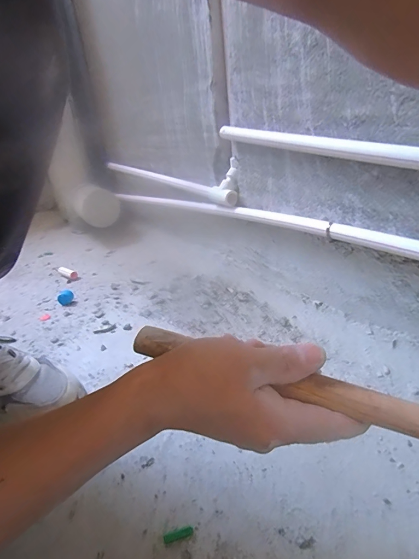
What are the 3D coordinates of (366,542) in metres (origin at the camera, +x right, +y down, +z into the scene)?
(0.132, 0.220, 0.293)

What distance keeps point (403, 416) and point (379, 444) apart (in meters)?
0.17

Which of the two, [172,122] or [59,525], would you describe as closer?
[59,525]

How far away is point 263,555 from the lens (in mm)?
292

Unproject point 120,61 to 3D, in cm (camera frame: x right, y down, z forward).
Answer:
(-23.3, -56.9, 91.2)

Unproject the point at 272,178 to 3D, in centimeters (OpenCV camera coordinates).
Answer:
(9.8, -15.9, 54.8)

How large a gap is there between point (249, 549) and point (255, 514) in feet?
0.10

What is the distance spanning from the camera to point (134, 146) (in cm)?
96.6

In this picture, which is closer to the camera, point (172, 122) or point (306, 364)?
point (306, 364)

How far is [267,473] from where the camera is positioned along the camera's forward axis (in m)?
0.36

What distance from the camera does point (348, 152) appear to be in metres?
0.40

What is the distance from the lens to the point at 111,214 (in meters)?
1.09

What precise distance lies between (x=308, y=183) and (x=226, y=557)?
1.427ft

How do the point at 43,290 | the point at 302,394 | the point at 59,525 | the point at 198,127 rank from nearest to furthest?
the point at 302,394, the point at 59,525, the point at 198,127, the point at 43,290

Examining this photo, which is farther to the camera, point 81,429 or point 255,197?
point 255,197

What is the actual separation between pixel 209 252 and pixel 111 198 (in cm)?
45.8

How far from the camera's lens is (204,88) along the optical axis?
0.62m

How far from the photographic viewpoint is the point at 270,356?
0.780ft

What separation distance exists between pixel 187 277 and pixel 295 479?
50.0cm

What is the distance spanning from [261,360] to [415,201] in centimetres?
26.9

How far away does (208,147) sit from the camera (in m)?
0.67

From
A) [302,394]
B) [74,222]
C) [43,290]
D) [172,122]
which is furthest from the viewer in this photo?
[74,222]

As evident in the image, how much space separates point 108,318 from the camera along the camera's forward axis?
0.67m
